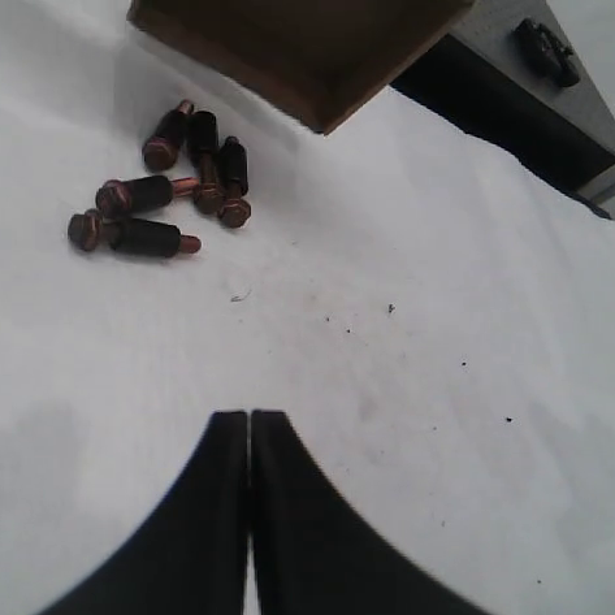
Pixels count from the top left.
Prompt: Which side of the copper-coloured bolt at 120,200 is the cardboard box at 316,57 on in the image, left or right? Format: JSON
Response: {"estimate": "right"}

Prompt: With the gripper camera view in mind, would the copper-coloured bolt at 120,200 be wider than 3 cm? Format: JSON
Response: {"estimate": false}

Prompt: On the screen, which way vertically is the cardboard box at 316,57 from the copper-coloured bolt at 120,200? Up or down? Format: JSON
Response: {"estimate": "up"}

